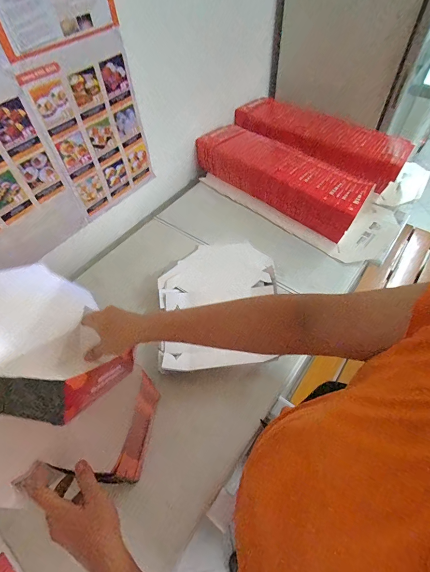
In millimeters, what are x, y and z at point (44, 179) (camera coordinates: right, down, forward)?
(-430, -269, 751)

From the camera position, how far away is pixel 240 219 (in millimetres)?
997

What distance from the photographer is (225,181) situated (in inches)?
44.65

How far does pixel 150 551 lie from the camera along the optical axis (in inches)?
21.31

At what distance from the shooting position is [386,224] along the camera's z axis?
0.964m

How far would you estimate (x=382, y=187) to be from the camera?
1.016 meters

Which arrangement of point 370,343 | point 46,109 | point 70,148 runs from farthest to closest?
point 70,148 → point 46,109 → point 370,343

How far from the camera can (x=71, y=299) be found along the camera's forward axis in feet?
1.801

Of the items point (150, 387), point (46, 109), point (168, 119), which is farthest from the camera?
point (168, 119)

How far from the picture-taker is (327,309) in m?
0.435

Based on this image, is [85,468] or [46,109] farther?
[46,109]

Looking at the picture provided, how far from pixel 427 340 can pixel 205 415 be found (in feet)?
1.793

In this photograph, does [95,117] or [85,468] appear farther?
[95,117]

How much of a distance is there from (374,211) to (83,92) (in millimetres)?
928

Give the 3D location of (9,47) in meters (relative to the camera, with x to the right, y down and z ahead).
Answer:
(-0.397, -0.464, 0.578)

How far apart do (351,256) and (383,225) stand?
0.178 m

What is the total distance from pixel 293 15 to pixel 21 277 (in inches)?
44.26

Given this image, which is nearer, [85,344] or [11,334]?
[11,334]

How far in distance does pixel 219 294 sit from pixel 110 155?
521 millimetres

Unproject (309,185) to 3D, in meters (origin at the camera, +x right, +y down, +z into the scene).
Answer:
(0.297, -0.315, 0.933)

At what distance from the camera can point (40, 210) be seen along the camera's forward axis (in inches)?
30.69

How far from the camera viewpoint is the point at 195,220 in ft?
3.488

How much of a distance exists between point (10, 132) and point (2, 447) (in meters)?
0.637
